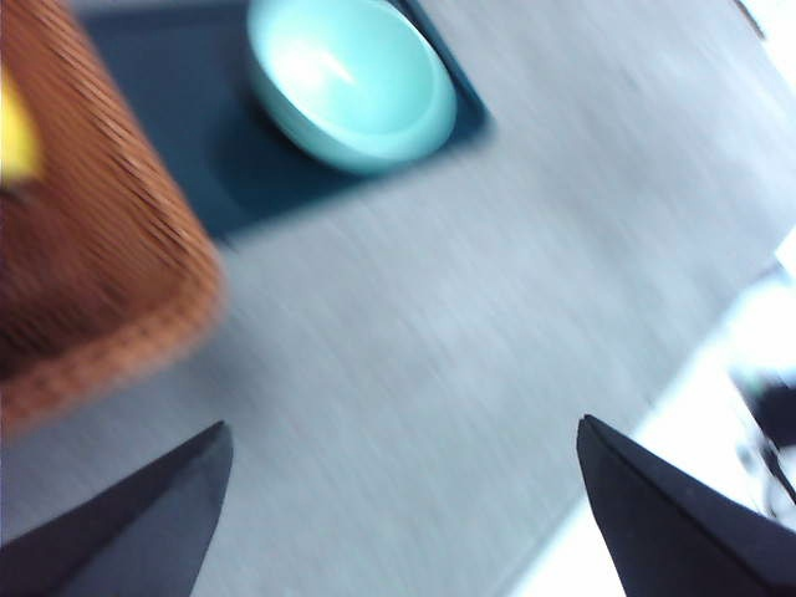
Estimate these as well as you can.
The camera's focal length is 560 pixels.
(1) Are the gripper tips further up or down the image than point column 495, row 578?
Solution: Up
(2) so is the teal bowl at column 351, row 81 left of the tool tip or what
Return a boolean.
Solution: True
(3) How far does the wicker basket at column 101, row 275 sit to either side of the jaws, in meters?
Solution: 0.145 meters left
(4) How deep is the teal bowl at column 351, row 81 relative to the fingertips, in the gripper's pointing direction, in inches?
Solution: 12.5 inches
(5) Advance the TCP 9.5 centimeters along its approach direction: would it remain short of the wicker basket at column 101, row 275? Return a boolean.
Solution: True
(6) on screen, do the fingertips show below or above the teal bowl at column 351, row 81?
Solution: Below
